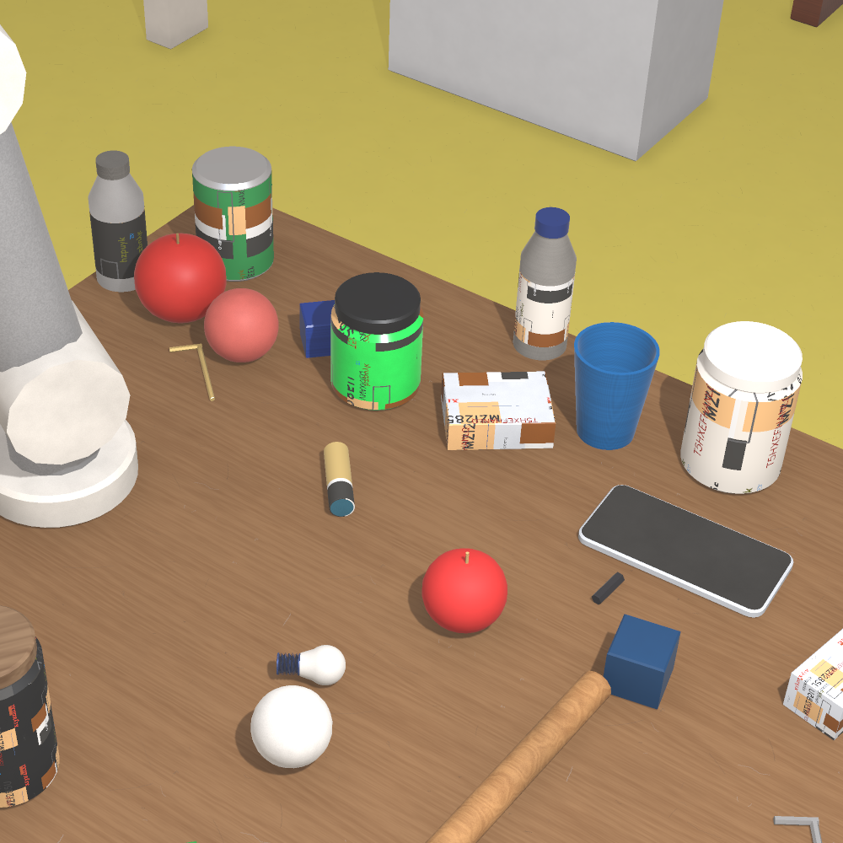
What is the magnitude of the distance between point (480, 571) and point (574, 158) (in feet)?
6.924

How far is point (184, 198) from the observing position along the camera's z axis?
3107 millimetres

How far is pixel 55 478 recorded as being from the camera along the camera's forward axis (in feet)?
4.448

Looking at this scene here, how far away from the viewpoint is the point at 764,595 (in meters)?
1.322

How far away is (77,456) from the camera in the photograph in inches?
52.49

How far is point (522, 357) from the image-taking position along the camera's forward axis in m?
1.554

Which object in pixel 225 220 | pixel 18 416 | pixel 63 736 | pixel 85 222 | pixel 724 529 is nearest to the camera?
pixel 63 736

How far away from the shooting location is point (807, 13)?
3701 millimetres

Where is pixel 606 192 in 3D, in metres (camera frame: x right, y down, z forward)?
(0.346, -0.428, 3.173)

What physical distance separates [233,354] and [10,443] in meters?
0.232

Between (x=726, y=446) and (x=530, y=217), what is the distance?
1.762 metres

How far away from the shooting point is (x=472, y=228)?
3067 mm

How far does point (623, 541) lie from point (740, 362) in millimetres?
171

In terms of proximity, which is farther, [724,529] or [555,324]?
[555,324]

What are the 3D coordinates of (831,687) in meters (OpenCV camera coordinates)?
(0.294, 0.191, 1.215)

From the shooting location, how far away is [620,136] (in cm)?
324.5

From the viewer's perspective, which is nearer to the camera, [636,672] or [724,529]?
[636,672]
